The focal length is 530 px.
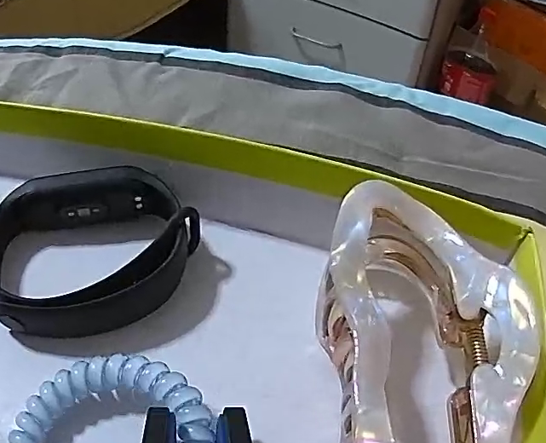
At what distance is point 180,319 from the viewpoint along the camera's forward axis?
0.486ft

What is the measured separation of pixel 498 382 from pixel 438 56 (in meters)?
0.90

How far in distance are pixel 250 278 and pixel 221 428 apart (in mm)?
64

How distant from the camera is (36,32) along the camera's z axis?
657 millimetres

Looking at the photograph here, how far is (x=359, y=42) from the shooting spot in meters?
0.88

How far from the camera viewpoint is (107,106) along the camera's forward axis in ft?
0.71

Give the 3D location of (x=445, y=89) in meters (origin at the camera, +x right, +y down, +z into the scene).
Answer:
(0.327, -0.253, 0.935)

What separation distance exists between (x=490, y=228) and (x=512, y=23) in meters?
0.94

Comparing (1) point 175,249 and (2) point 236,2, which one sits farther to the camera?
(2) point 236,2

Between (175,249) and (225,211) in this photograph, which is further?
(225,211)

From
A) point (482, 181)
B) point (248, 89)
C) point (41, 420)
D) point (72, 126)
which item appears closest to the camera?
point (41, 420)

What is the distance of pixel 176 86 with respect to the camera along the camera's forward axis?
23.0 cm

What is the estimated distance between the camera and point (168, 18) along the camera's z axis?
0.97 metres

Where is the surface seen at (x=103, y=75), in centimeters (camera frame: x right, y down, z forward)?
(-7.7, -7.1, 23.3)

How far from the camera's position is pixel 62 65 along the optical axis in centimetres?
23.8

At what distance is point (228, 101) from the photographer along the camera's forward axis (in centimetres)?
22.6

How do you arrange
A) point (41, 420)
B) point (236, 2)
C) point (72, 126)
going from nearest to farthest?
point (41, 420)
point (72, 126)
point (236, 2)

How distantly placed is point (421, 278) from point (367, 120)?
0.11 meters

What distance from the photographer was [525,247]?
0.15 metres

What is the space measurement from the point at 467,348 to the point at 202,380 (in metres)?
0.07

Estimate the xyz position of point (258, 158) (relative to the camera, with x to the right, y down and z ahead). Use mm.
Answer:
(-4, -19, 158)

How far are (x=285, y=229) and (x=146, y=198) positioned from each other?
46 mm
